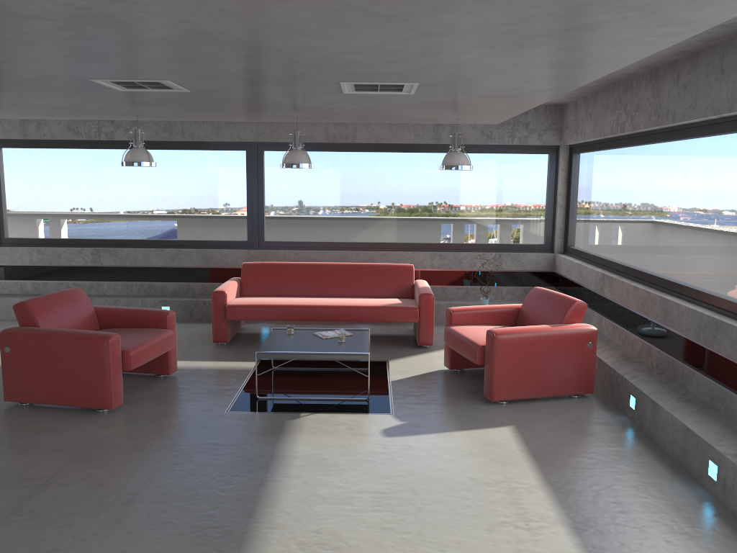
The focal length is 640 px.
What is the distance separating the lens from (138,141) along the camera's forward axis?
7172 mm

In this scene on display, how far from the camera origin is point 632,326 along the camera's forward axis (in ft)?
20.6

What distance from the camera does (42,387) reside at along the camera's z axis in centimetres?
537

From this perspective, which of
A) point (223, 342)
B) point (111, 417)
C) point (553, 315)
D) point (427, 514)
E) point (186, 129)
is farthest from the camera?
point (186, 129)

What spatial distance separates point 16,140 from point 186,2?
24.9 feet

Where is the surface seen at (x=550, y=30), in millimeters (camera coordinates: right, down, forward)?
(836, -1131, 2937)

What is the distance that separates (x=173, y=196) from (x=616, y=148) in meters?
5.85

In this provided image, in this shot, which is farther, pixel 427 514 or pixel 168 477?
pixel 168 477

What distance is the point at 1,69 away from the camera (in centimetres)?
418

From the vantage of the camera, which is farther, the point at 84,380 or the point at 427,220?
the point at 427,220

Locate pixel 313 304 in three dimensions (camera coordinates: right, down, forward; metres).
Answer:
(-0.64, 0.33, 7.40)

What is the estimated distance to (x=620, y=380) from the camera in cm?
557

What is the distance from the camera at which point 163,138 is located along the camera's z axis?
8749 millimetres

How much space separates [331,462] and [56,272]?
20.8ft

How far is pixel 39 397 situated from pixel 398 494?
3.28 m

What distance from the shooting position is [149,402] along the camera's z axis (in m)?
5.62

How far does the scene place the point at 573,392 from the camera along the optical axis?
19.0 ft

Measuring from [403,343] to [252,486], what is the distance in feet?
12.6

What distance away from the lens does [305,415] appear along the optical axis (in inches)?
211

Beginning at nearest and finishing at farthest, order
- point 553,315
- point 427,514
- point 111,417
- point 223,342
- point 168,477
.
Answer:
point 427,514 < point 168,477 < point 111,417 < point 553,315 < point 223,342

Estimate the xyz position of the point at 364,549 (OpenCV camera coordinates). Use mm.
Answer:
(-21, 1458, 3408)

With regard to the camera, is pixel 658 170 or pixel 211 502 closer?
pixel 211 502

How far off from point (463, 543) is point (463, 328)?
2.99m
